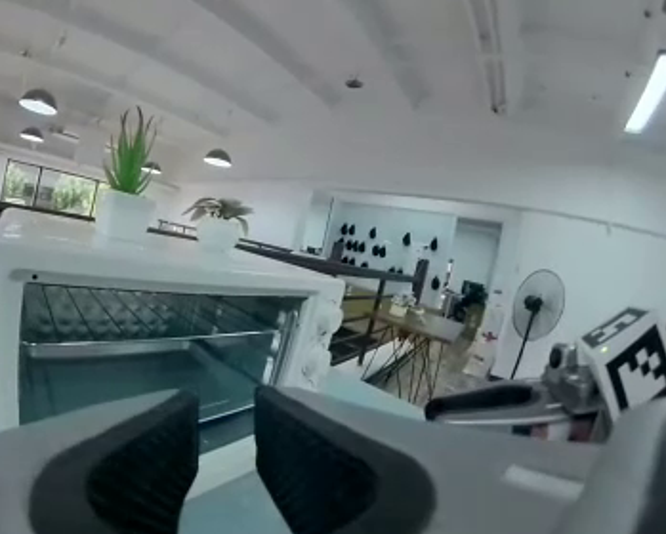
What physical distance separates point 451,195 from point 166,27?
437.1 cm

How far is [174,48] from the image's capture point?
2874 millimetres

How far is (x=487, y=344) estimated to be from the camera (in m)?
4.047

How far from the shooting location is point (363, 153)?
4.479m

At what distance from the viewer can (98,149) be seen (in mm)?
4021

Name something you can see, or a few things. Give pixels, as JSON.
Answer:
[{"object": "oven", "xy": [140, 332]}]

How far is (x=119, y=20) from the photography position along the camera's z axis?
2126 mm

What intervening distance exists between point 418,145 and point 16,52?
6066mm

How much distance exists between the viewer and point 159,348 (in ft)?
1.367

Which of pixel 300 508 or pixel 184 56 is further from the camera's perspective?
pixel 184 56

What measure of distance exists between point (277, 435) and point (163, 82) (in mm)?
5189

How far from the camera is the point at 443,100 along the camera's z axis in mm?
3876

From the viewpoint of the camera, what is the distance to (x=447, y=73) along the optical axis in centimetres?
333.1

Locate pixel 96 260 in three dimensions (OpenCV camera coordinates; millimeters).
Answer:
(-147, -3, 140)

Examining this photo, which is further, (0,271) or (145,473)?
(0,271)

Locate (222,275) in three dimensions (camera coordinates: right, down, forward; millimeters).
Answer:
(-95, 8, 238)

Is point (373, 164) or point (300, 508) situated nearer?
point (300, 508)

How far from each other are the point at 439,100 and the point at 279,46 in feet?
7.692
